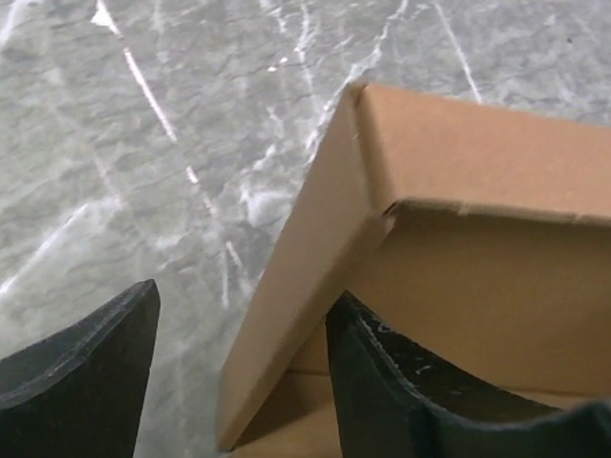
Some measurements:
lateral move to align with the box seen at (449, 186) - right 1.4 in
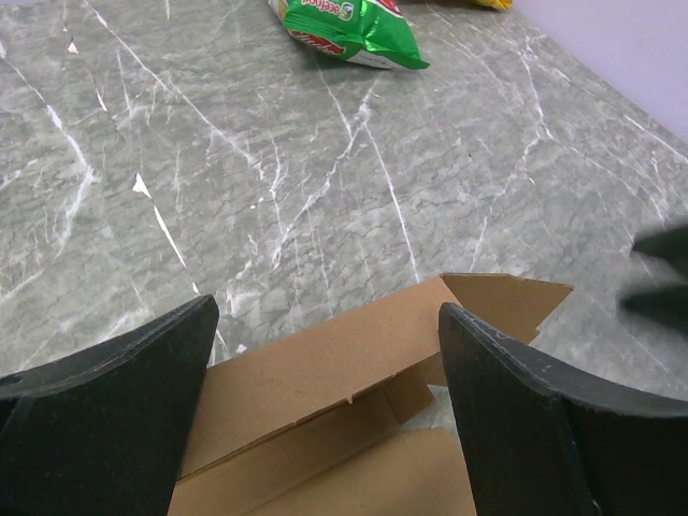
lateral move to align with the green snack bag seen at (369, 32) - right 1.1 in
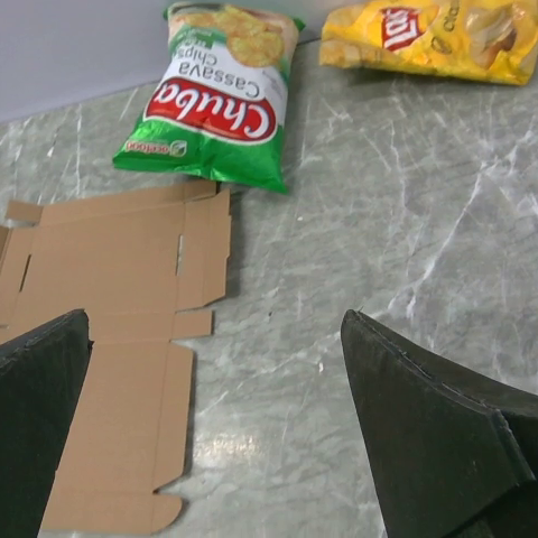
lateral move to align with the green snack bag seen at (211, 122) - left 0.6 in
